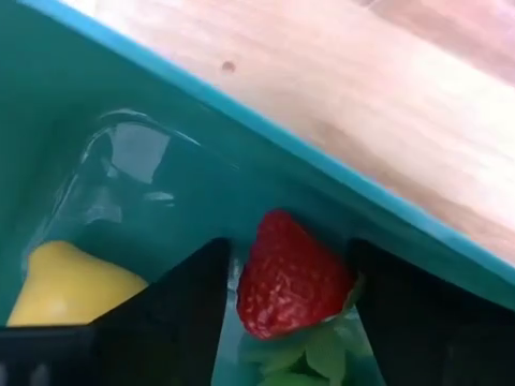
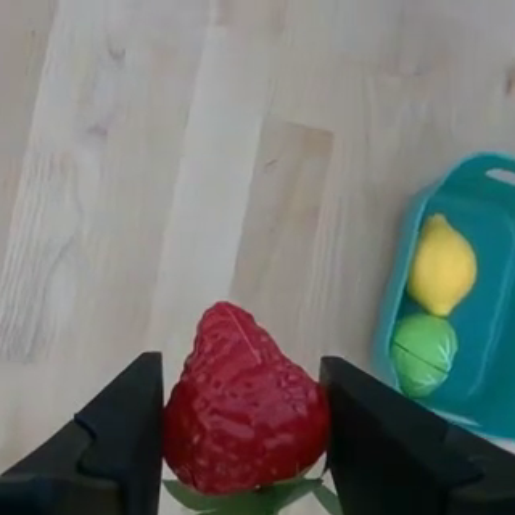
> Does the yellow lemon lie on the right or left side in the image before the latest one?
left
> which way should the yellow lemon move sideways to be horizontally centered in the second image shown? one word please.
left
